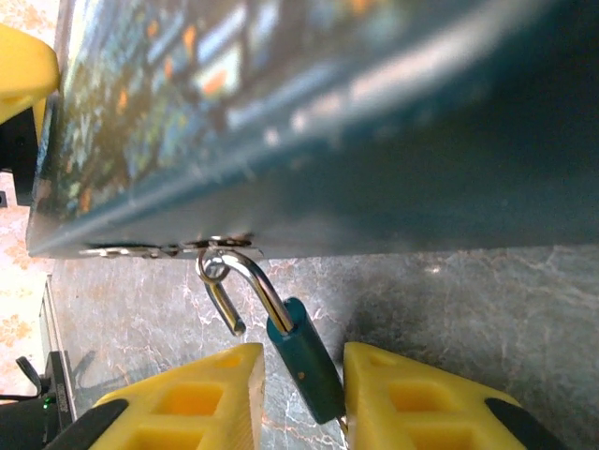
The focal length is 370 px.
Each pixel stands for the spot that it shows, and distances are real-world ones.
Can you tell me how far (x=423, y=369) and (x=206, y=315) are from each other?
12.4cm

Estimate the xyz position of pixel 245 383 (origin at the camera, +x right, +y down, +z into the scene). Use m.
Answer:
(-0.011, 0.032, 0.071)

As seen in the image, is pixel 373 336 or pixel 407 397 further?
pixel 373 336

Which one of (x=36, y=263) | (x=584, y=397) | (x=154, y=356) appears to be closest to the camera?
(x=584, y=397)

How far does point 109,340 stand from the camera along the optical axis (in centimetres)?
29.7

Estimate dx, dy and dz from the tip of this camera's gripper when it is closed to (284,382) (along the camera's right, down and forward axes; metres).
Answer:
(-0.007, 0.021, 0.034)

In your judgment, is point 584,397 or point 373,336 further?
point 373,336

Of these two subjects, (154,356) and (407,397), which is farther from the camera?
(154,356)

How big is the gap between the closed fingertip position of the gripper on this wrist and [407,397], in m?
0.029

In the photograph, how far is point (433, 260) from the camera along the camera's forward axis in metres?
0.091

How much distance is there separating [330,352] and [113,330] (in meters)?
0.242

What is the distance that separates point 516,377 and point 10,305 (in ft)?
2.493

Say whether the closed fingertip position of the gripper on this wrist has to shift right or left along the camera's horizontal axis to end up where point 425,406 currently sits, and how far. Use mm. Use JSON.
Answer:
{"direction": "right", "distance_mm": 24}

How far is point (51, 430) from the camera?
1.189 feet

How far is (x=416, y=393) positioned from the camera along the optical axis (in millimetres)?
72

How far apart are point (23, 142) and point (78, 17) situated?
123 millimetres

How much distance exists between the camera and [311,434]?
11.4 cm

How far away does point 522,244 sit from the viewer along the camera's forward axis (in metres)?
0.073

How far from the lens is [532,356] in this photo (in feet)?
0.237

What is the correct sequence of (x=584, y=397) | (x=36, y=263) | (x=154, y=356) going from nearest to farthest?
(x=584, y=397)
(x=154, y=356)
(x=36, y=263)

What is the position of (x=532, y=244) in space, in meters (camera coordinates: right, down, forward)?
(0.045, 0.004, 0.072)

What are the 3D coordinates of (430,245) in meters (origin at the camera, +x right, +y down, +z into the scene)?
(0.029, 0.005, 0.083)

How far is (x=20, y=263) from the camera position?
598 millimetres

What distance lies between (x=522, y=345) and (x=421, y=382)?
22 millimetres

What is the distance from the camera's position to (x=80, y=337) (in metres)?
0.376

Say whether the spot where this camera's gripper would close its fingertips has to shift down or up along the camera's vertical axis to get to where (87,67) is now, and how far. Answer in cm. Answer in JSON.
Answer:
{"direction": "up", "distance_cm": 6.5}
